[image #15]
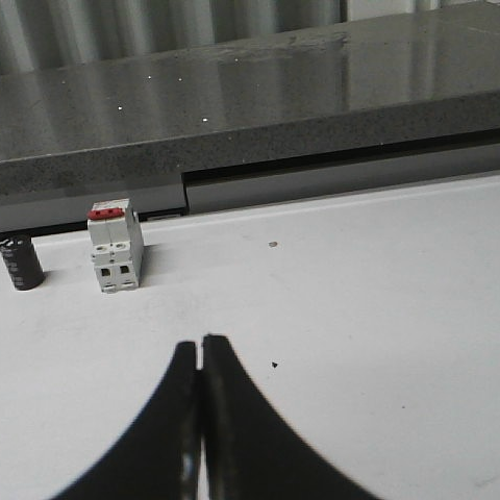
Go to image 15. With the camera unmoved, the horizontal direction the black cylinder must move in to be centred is right.
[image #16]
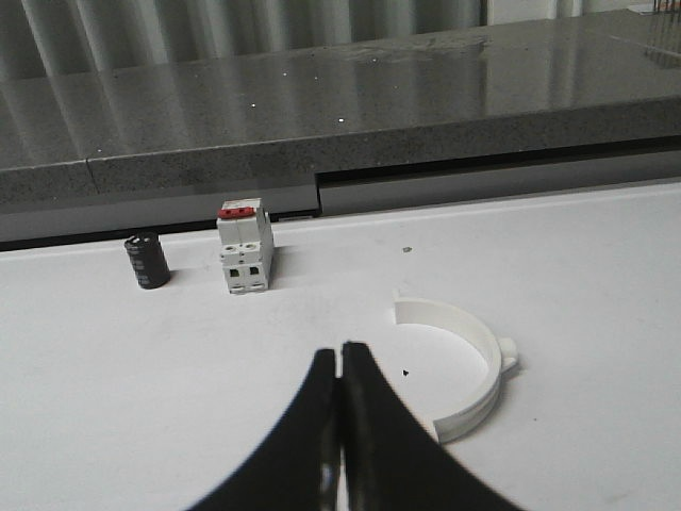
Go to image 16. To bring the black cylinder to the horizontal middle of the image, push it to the right.
